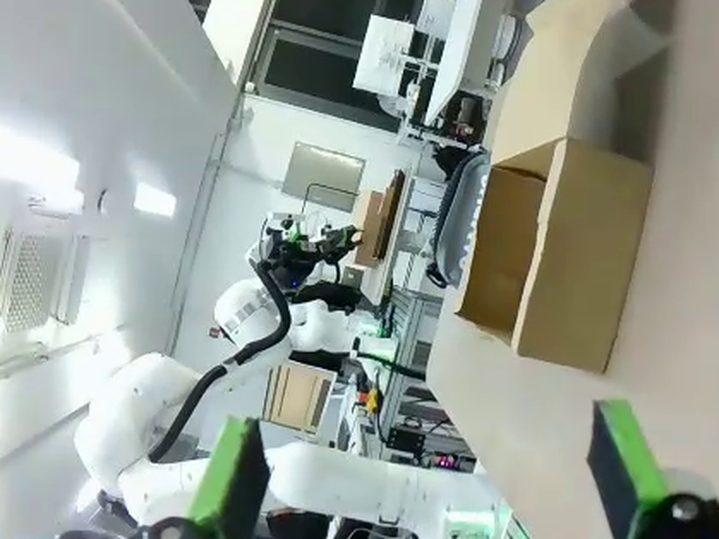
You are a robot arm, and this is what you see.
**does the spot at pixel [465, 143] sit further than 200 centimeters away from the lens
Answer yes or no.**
Yes.

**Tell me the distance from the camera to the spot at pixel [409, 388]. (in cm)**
About 250 centimeters.

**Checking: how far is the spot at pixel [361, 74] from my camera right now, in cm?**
About 489 centimeters.

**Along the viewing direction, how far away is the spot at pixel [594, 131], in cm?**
About 63 centimeters.

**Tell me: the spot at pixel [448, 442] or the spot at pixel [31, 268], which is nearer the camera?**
The spot at pixel [448, 442].

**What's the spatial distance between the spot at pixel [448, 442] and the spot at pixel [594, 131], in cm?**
About 203 centimeters.

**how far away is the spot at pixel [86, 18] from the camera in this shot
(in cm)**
About 280 centimeters.

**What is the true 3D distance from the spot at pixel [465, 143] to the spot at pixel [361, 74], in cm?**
About 103 centimeters.

